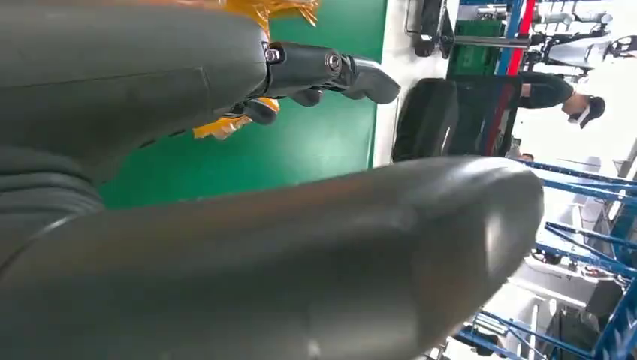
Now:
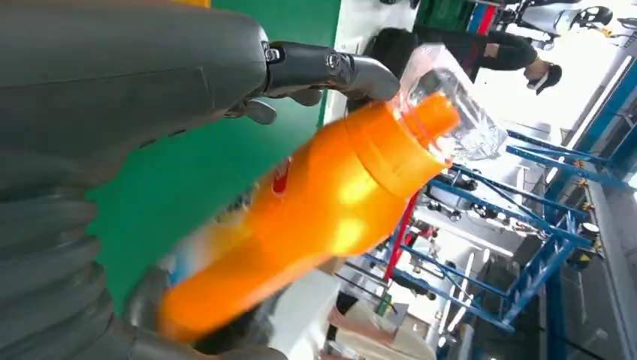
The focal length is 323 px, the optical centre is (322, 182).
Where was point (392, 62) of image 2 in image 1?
[434, 110]
